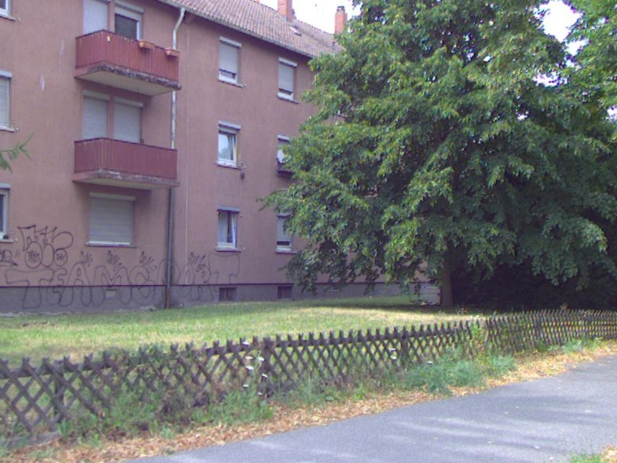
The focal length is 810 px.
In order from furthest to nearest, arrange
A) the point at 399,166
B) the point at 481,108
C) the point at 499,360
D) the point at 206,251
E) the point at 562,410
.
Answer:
the point at 206,251, the point at 399,166, the point at 481,108, the point at 499,360, the point at 562,410

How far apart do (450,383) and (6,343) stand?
637 cm

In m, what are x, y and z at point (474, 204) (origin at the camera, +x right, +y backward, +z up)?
(4.21, -22.09, 0.66)

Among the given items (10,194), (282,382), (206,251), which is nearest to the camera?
(282,382)

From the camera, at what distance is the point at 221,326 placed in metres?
16.6

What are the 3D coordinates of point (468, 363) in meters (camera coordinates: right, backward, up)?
(1.84, -9.99, -1.52)

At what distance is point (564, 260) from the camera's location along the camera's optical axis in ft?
72.1

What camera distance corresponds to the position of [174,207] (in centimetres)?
2491

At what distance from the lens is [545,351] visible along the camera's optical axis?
513 inches

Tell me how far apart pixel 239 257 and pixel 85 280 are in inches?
281

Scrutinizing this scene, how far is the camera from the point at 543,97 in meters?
22.0

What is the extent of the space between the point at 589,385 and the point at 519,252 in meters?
12.2

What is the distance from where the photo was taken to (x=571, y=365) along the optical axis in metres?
12.2

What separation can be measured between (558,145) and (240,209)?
10.5 m

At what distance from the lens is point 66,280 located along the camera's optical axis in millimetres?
21140

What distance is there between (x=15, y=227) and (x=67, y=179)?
7.27 ft

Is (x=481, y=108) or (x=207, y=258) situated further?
(x=207, y=258)

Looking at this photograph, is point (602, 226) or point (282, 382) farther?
point (602, 226)

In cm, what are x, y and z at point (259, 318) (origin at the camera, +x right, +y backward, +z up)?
(-117, -1898, -195)

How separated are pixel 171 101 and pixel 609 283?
45.4 ft

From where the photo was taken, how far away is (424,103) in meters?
21.4

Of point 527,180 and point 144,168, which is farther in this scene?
point 527,180

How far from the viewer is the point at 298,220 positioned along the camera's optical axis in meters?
23.3
